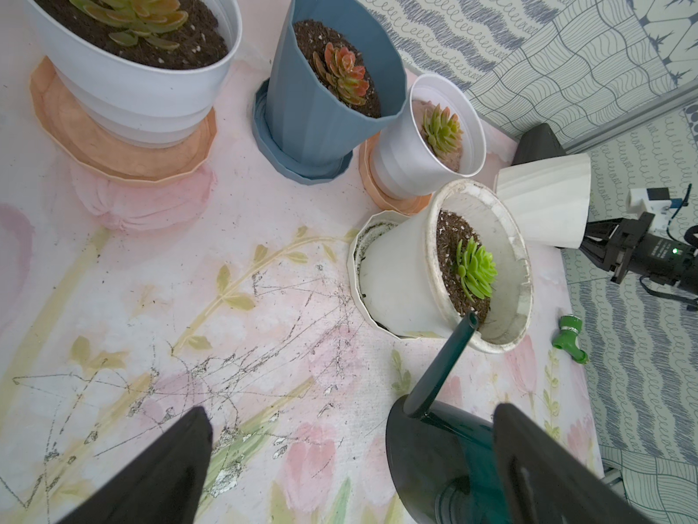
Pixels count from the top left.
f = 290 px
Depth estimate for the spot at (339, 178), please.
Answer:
It's about 398 mm away.
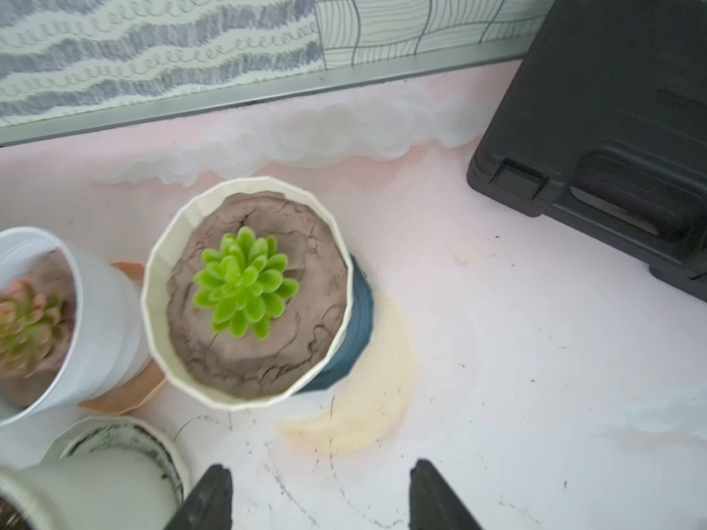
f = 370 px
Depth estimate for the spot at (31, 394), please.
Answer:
It's about 247 mm away.
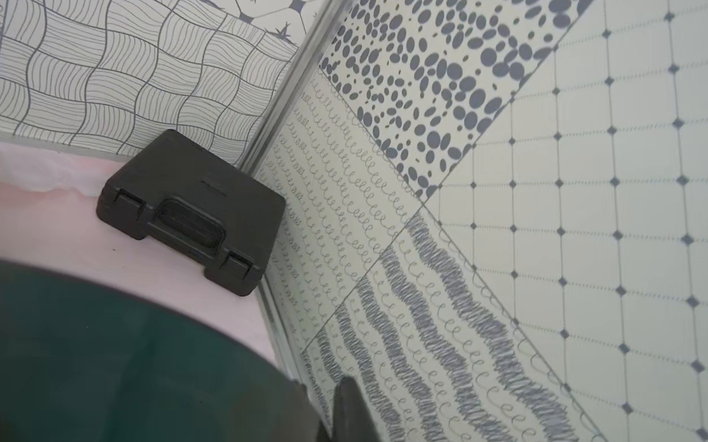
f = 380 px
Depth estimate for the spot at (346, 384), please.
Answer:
It's about 94 mm away.
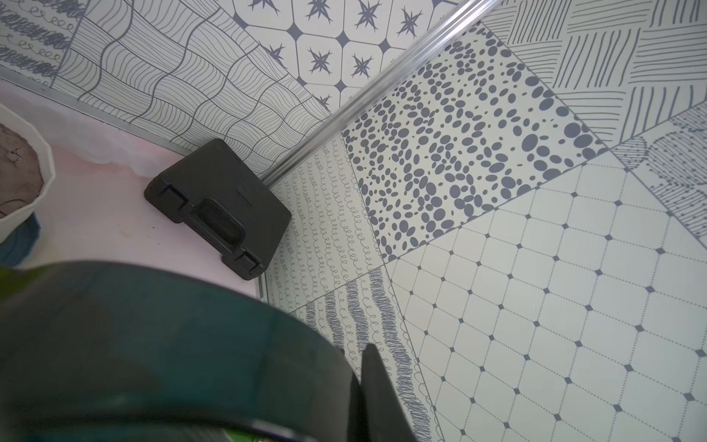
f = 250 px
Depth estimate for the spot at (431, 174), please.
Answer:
It's about 441 mm away.
